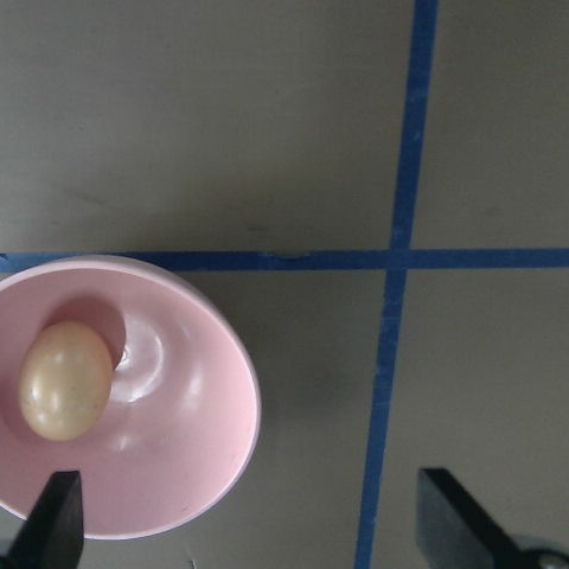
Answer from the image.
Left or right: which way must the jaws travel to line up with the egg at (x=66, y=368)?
Left
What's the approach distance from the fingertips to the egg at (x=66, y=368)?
8.9 centimeters
